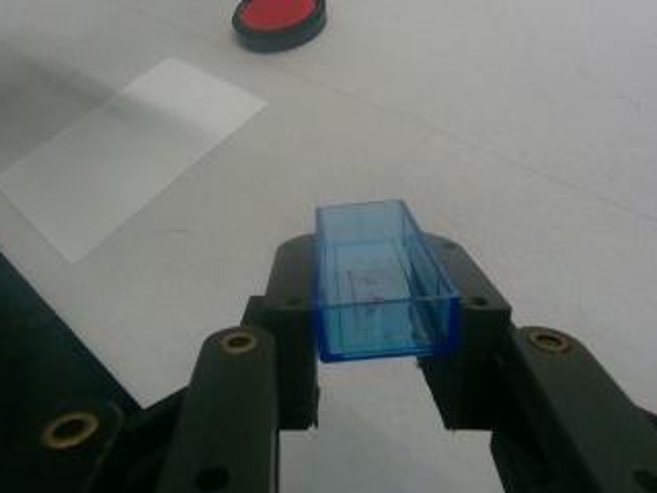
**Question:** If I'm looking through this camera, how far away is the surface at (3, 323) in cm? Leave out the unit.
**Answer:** 22.1

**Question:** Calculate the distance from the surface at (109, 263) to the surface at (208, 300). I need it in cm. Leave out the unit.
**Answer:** 6.3

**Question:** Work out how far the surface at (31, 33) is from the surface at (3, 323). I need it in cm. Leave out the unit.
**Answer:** 28.8

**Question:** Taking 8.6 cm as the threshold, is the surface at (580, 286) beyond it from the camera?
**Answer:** yes

